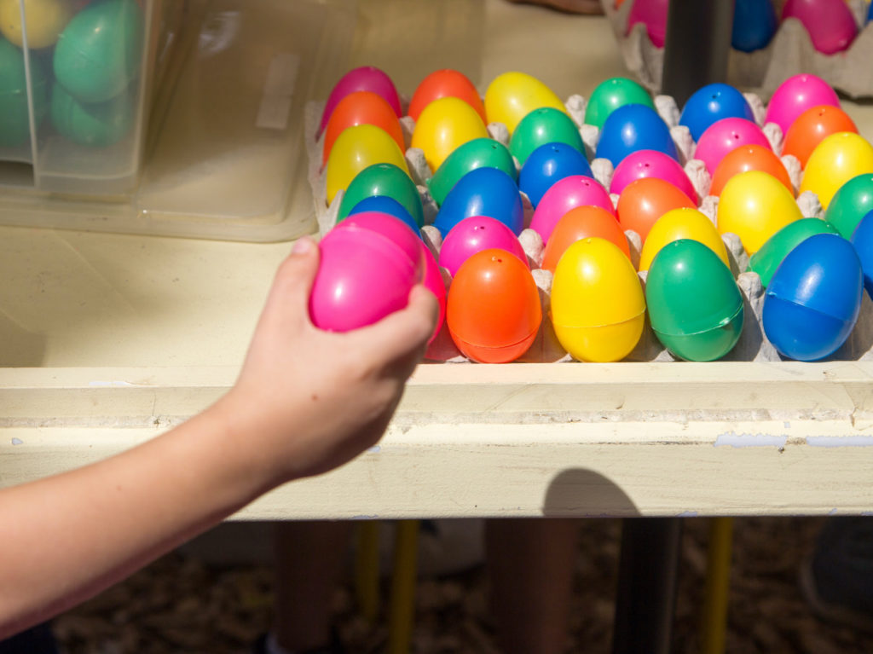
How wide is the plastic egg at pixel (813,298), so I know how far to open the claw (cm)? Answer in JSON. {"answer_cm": 4.2}
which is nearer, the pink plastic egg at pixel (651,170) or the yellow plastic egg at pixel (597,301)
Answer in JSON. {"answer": "yellow plastic egg"}
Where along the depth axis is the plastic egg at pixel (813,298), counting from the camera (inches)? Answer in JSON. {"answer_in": 23.9}
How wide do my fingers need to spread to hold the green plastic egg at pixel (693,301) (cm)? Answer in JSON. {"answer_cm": 4.2}
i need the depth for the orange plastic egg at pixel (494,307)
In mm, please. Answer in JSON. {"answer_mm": 600}
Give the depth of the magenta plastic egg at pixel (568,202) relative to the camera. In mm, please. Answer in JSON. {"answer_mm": 688}
